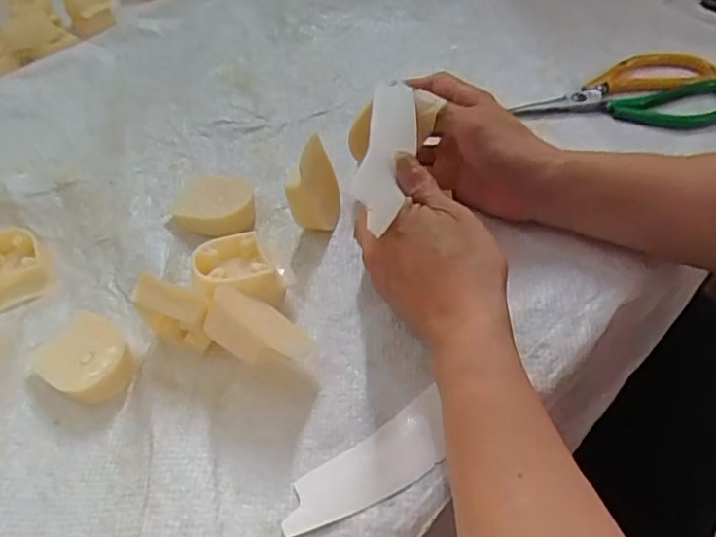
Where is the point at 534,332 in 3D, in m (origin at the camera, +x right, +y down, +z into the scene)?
(0.107, 0.039, 0.364)

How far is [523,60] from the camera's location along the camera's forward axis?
565 millimetres

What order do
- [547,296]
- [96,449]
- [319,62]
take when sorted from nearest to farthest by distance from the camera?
[96,449] → [547,296] → [319,62]

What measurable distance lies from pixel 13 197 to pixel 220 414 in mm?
276

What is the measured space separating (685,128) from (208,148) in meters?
0.391

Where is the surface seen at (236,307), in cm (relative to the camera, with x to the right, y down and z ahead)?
(-7.1, 2.3, 34.3)

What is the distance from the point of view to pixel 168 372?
35.9cm

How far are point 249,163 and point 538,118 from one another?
0.246m

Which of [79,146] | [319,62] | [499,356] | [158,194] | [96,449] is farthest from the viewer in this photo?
[319,62]

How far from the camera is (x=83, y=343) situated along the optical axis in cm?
36.1

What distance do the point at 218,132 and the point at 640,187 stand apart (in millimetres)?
341

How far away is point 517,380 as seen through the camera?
0.265 m

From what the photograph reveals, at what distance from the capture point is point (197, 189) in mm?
460

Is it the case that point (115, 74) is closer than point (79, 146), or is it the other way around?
point (79, 146)

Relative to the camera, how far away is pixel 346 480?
0.309 meters

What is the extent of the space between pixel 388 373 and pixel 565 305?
11.9cm

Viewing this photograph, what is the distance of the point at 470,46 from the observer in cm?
60.5

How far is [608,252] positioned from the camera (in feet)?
1.311

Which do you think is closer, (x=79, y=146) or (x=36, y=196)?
(x=36, y=196)

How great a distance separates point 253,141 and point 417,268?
268 mm

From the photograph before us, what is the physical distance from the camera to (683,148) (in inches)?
18.94

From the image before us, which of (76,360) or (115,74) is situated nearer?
(76,360)

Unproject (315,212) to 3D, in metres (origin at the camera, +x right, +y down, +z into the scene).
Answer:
(-0.030, -0.039, 0.419)
